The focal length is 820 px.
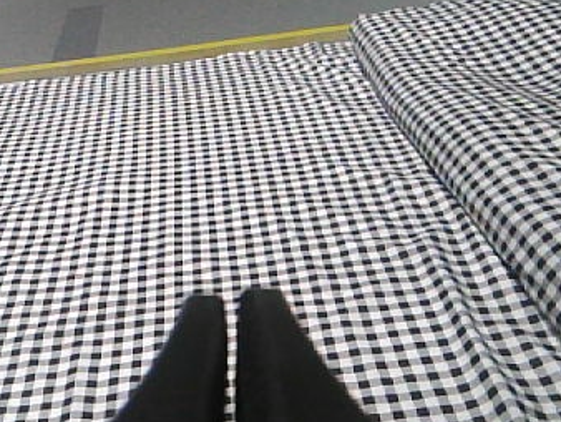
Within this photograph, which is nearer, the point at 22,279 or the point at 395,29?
the point at 22,279

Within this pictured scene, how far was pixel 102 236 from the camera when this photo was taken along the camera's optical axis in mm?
1001

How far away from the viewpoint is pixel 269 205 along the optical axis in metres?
1.031

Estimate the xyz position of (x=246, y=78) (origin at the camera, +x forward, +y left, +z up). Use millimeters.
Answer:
(1399, 58, 226)

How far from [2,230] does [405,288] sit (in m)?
0.513

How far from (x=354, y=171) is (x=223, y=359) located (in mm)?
988

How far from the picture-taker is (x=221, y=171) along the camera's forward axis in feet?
3.667

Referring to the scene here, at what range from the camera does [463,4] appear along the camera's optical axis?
139.3cm

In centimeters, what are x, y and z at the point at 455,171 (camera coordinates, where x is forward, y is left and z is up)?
(98.8, -20.6, 4.7)

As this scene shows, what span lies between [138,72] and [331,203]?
2.027ft

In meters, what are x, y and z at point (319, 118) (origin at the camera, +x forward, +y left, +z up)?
(1.232, -0.058, 0.138)

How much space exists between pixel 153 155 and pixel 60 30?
2448mm

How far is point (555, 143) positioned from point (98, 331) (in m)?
0.542

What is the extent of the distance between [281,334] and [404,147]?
103.2cm

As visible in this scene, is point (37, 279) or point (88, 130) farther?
point (88, 130)

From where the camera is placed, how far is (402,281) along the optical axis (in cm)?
87.1

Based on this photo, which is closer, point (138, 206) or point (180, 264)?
point (180, 264)

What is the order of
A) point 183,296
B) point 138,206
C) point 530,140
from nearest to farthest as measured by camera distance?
point 183,296 < point 530,140 < point 138,206

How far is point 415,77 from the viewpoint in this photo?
3.918 ft

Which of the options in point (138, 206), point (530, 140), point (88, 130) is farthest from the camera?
point (88, 130)

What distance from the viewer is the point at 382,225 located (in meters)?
0.967

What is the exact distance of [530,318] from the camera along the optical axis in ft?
2.629

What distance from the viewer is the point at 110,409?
748 millimetres
